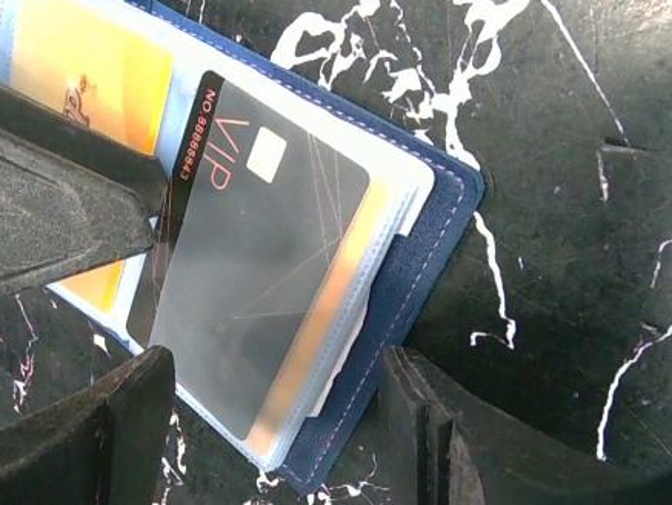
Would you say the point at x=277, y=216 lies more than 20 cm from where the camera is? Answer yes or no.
no

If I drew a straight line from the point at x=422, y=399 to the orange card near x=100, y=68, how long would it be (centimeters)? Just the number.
12.6

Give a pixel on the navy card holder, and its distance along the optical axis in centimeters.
x=423, y=244, 14.0 cm

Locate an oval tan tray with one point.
can't see any oval tan tray

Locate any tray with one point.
tray not visible

